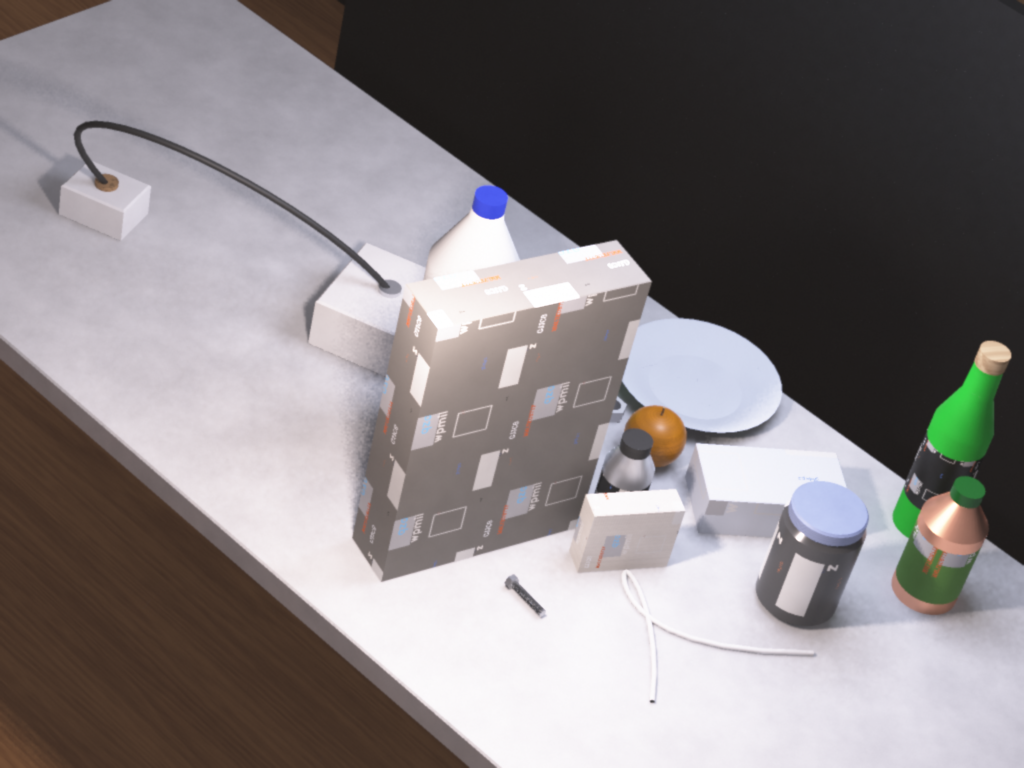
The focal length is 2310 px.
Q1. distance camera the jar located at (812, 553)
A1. 2.1 meters

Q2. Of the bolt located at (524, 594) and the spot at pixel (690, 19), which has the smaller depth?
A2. the bolt located at (524, 594)

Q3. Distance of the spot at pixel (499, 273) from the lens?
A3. 2.0 meters

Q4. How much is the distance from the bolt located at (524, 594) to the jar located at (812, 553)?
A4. 0.3 meters

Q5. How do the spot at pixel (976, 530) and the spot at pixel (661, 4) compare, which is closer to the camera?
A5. the spot at pixel (976, 530)

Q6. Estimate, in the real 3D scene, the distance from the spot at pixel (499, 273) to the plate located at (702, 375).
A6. 0.5 meters

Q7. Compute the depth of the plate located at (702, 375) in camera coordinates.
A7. 2.4 meters

